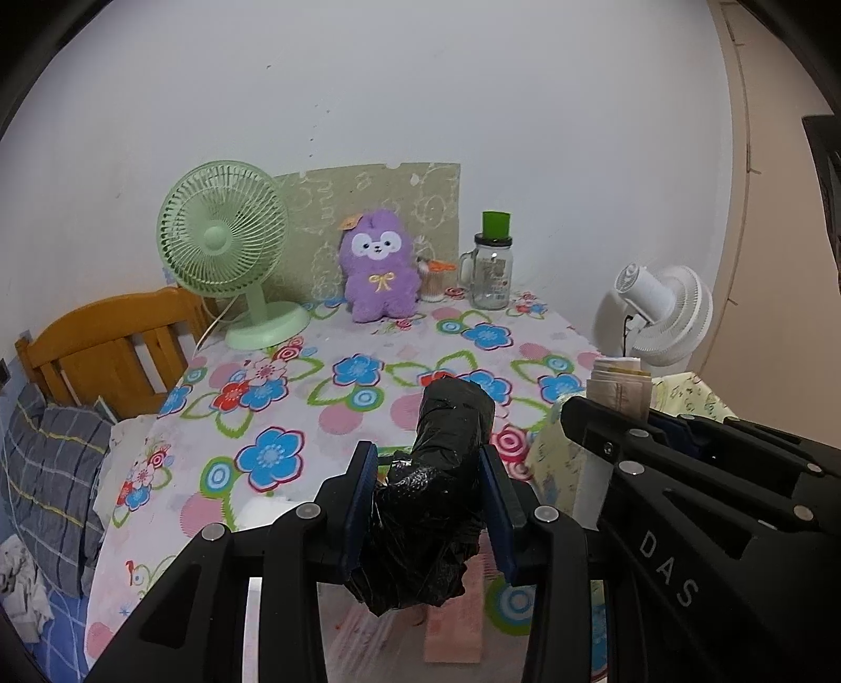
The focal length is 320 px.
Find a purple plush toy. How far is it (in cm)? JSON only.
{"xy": [378, 264], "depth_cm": 55.0}
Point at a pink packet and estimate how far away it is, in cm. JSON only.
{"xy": [453, 624], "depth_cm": 17.6}
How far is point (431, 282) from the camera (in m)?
0.628
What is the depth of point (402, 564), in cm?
9.0
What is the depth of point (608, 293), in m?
0.819
